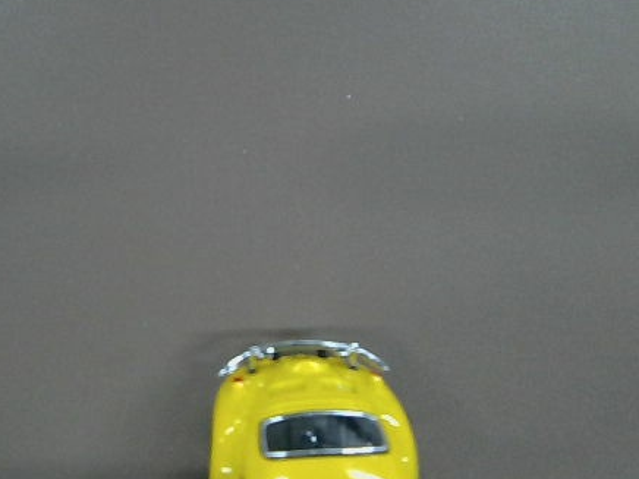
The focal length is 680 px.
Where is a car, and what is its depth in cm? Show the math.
Pixel: (312, 448)
Edge pixels: (211, 440), (414, 440)
Size in the image = 414 - 211 = 203 px
Physical size ≈ 4.3 cm
Distance from the camera = focal length × physical size / size in the image = 680 × 4.3 / 203 = 14.4 cm
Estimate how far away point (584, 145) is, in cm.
20.9
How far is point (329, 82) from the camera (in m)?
0.22
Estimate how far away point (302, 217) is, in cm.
19.6
